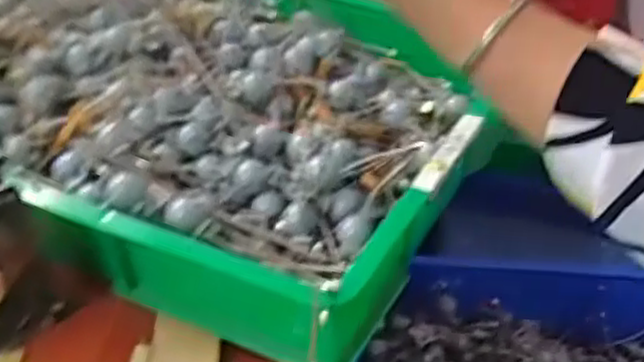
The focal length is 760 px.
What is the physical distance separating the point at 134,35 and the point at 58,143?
136 millimetres

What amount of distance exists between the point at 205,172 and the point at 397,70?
8.06 inches

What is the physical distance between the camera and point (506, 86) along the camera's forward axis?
45.7cm

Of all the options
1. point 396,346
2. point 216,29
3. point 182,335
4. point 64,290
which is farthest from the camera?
point 396,346

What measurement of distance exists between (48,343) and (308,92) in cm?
28.9

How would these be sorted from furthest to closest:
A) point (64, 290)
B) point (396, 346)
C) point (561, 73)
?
point (396, 346), point (64, 290), point (561, 73)

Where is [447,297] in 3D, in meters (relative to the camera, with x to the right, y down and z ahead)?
(0.191, 0.177, 1.127)

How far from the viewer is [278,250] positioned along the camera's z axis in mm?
532

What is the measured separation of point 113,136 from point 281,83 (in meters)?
0.154

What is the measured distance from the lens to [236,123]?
2.005 feet

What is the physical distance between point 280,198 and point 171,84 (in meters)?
0.144

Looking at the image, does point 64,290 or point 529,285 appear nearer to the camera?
point 64,290

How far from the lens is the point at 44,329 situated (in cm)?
53.6

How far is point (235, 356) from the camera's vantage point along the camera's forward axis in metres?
0.504

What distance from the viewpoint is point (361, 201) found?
1.851 ft

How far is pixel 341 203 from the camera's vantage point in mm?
560

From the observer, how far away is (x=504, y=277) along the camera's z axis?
3.649 ft

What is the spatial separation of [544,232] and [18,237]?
925 millimetres

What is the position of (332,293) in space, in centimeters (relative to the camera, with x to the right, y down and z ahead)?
(0.6, 6.5, 43.4)

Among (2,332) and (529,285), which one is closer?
(2,332)

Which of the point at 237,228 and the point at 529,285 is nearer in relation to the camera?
the point at 237,228

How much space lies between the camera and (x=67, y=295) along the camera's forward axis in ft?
1.889

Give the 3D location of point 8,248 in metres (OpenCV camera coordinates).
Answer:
(-0.214, 0.048, 0.541)
